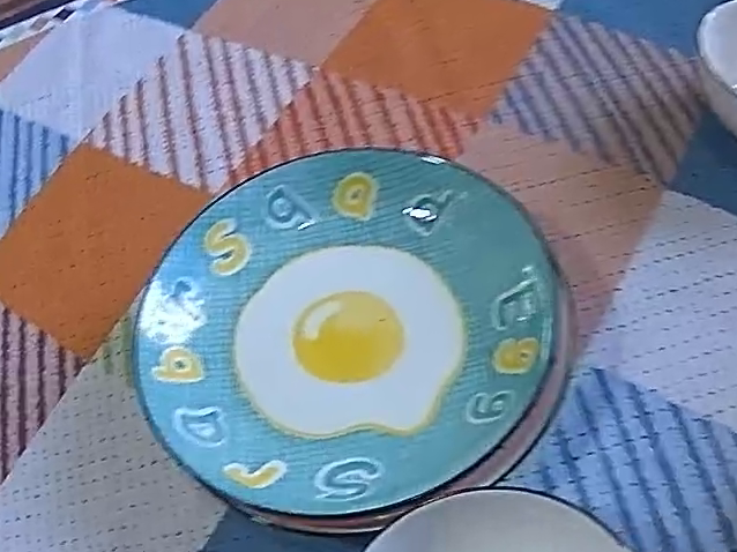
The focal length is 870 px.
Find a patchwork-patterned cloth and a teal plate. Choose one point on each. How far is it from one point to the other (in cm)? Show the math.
Patchwork-patterned cloth: pixel (512, 30), depth ~ 55.2 cm
Teal plate: pixel (344, 333), depth ~ 40.9 cm
Difference in the image plane ~ 22.7 cm
Depth difference = 55.2 - 40.9 = 14.3 cm
Distance = sqrt(difference in the image plane**2 + depth difference**2) = sqrt(22.7**2 + 14.3**2) = 26.8 cm
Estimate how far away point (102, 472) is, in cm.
40.4
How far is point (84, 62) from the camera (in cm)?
57.0
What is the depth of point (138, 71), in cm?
55.8
